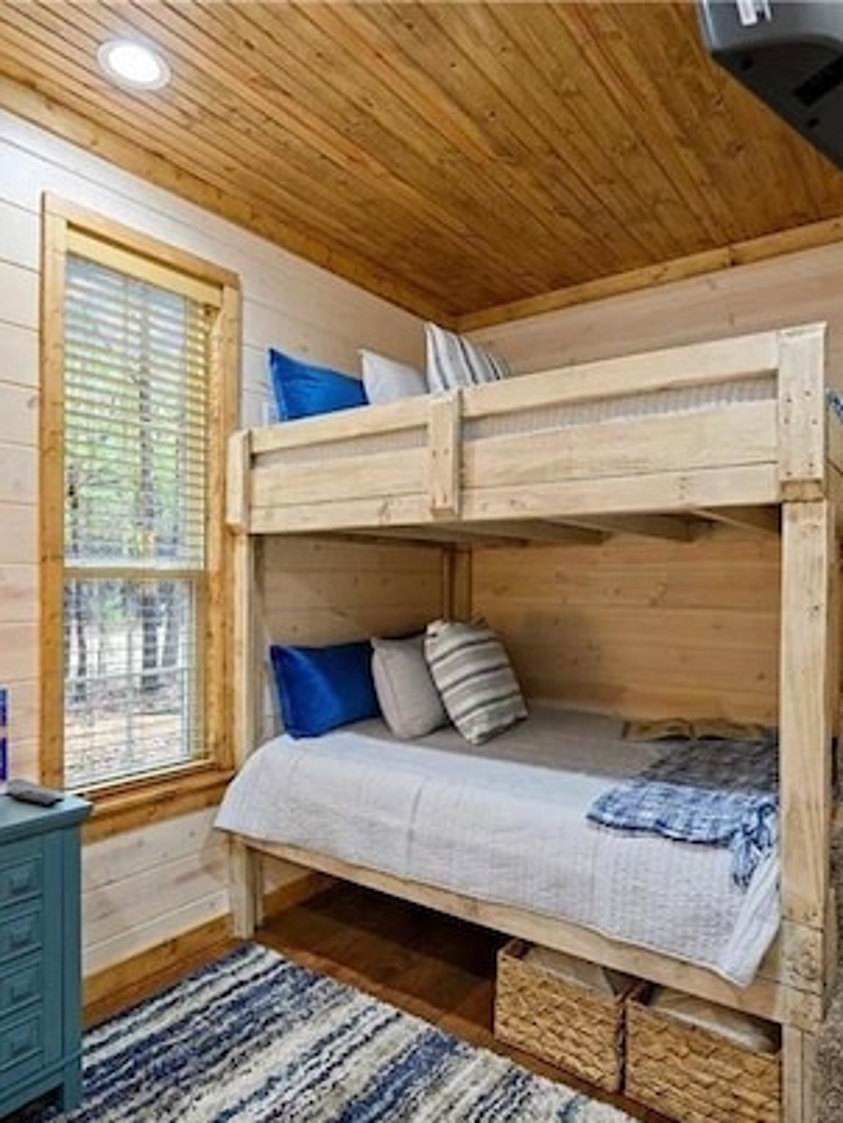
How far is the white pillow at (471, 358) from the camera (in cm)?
244.9
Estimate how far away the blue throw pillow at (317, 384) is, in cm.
266.8
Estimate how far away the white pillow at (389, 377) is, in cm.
266.4
